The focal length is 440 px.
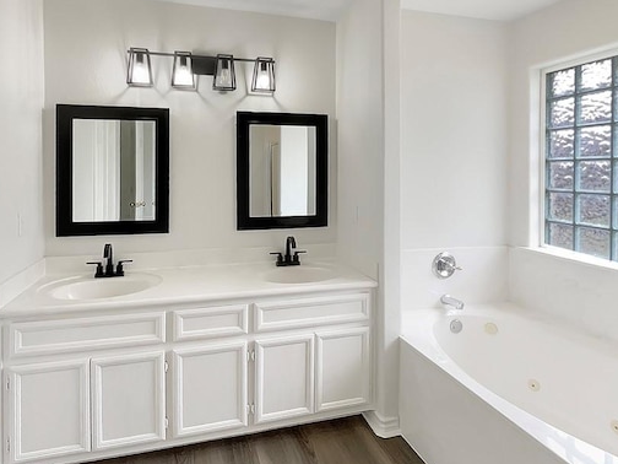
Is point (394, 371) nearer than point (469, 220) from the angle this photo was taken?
Yes

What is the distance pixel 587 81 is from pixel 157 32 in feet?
8.25

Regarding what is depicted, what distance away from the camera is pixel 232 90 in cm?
266

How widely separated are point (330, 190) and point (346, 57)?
82 centimetres

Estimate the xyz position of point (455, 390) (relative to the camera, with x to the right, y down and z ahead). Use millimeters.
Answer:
(633, 692, 1903)

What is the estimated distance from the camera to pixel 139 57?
2.47m

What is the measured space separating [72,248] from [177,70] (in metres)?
1.19

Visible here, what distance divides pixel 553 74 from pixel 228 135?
2.07 meters

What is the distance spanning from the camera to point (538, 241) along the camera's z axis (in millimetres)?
2964

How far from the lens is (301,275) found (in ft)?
8.89

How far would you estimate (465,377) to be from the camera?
1932 mm

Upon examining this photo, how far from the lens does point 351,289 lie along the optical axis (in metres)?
2.34

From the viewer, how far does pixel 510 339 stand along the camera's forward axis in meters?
2.60

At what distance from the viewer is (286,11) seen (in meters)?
2.74

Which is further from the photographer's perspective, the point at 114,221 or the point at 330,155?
the point at 330,155

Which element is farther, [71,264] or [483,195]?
[483,195]

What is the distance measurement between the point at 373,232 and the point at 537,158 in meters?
1.32

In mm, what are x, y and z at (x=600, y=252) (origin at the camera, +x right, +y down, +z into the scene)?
(1648, 121, 2589)

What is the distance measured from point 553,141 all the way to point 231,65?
81.5 inches

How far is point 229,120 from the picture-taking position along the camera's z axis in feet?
8.84

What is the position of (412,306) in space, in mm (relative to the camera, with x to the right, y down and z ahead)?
(658, 479, 2815)
